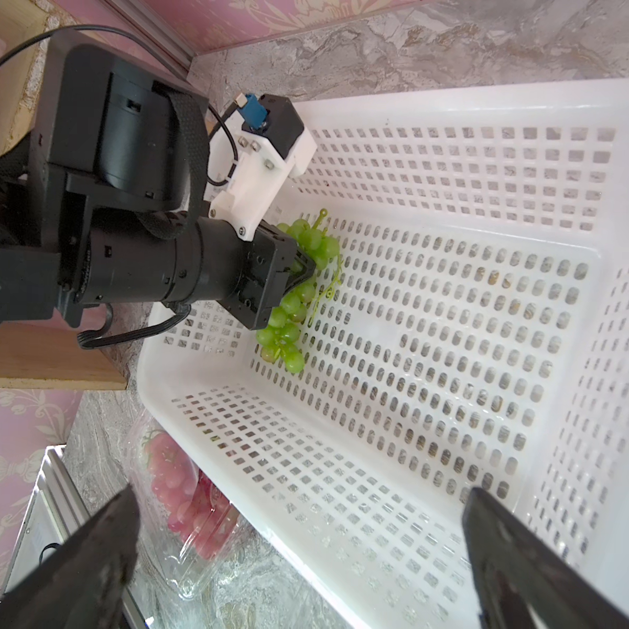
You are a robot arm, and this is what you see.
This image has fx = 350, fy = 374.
[INFO] TCP advance needed to reach the white basket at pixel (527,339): 146 mm
[INFO] lateral correction for the white basket: Right
